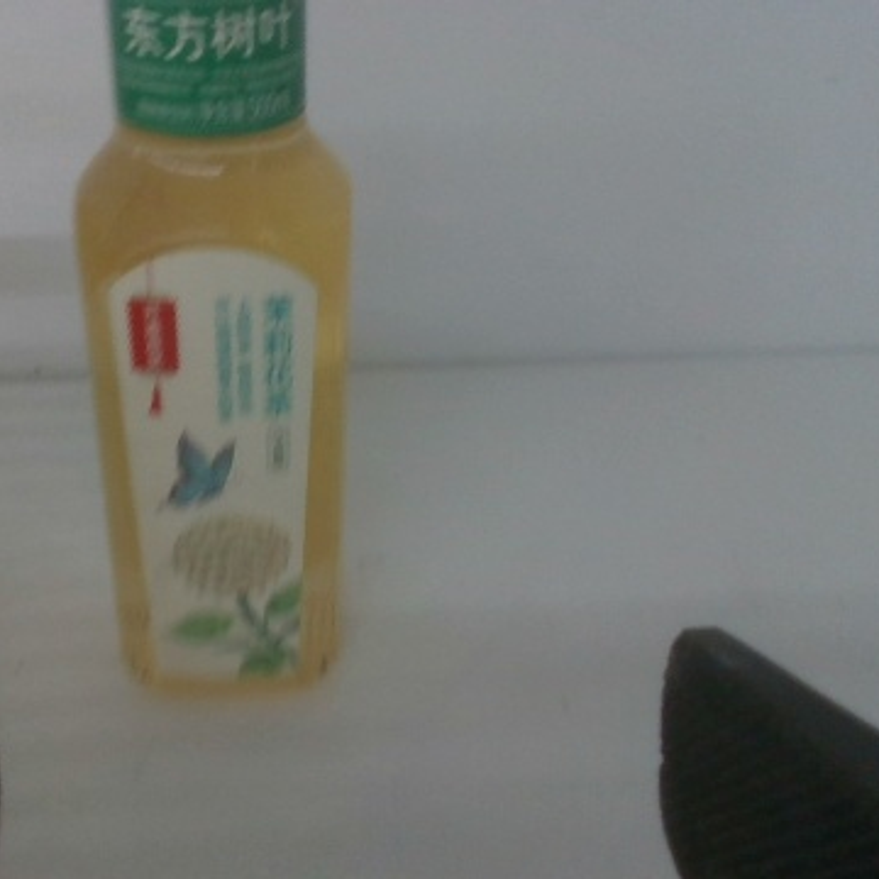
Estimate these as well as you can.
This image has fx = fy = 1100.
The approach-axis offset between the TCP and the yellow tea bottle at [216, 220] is 11 centimeters.
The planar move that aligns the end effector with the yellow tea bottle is 2 centimeters to the left and 3 centimeters up.
